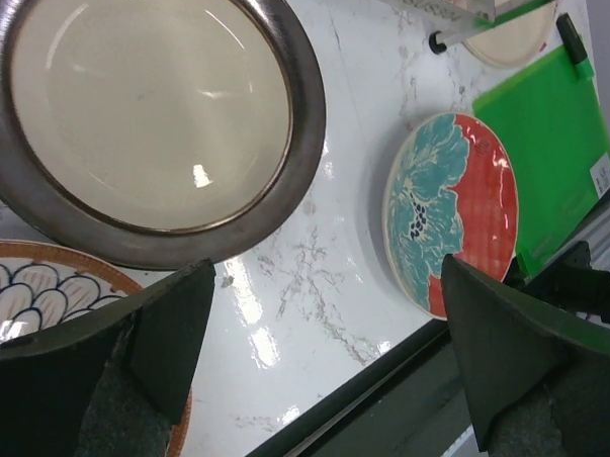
the metal plate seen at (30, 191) z distance from camera (inches): 8
the metal plate lateral offset from jaws (inches; positive means left): 6
